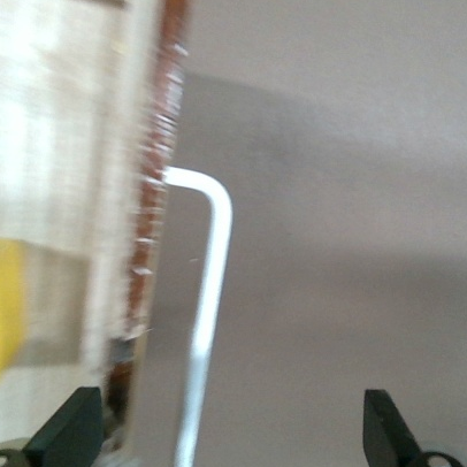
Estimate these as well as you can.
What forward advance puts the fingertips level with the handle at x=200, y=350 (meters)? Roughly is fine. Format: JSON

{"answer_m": 0.18}

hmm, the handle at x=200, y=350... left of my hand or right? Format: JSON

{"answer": "left"}

